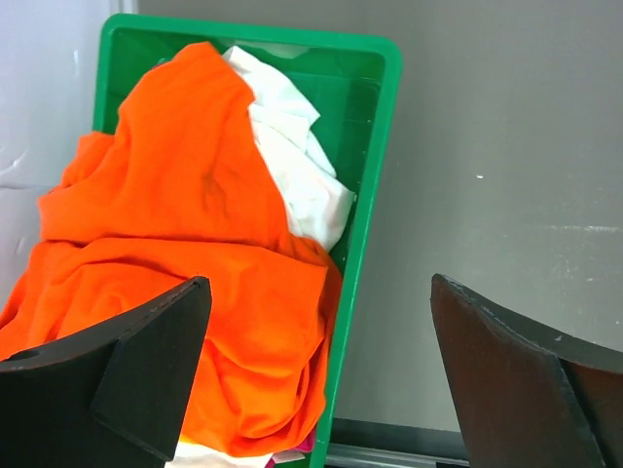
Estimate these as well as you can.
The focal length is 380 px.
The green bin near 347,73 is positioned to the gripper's right.
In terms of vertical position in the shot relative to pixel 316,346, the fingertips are further up.
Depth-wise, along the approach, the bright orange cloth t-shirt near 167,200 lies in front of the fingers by 4 in.
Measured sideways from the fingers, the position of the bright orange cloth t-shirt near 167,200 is 4 in to the left.
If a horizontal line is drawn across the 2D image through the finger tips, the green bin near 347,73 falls above it.
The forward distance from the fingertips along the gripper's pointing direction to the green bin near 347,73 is 9 in.
